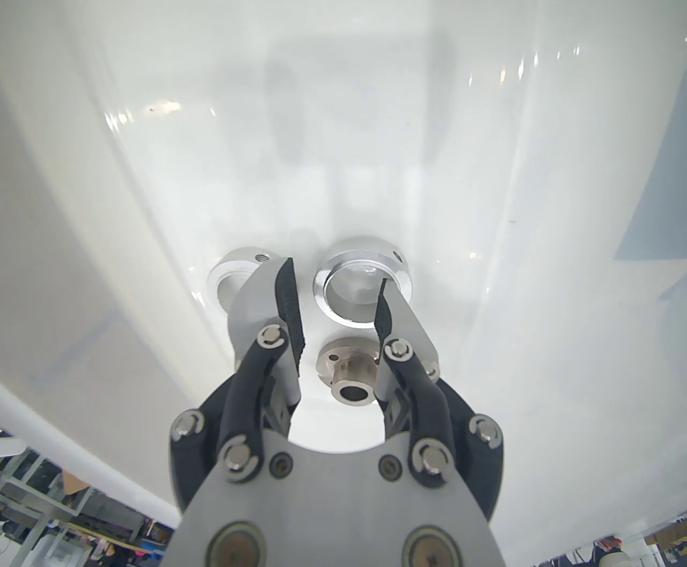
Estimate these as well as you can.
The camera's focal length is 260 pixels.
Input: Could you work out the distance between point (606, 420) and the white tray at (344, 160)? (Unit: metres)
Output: 0.296
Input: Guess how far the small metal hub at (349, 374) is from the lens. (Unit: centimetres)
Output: 16.0
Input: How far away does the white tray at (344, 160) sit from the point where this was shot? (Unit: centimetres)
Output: 10.7
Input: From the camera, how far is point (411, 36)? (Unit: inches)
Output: 3.2
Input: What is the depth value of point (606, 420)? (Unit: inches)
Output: 7.8
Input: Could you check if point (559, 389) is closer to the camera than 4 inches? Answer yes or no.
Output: No.
